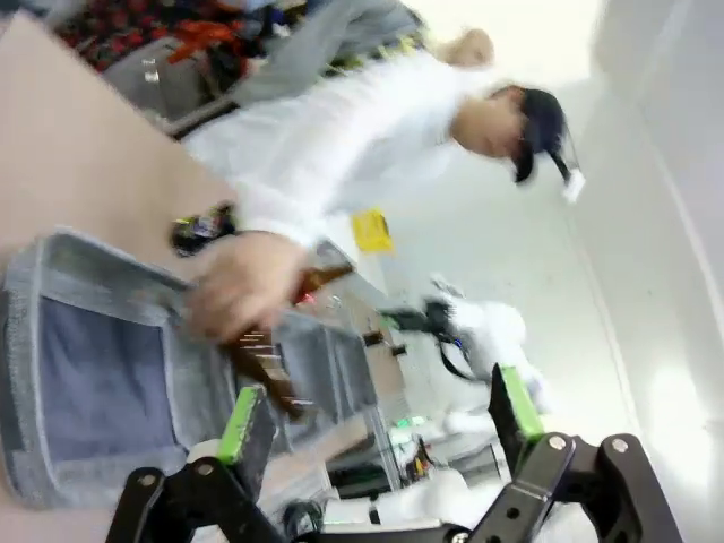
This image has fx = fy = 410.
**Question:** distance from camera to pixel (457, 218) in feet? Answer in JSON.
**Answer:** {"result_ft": 11.8}

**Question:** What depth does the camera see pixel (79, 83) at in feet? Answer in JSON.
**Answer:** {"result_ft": 1.3}

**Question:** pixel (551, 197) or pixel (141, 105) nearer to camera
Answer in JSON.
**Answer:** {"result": "pixel (141, 105)"}

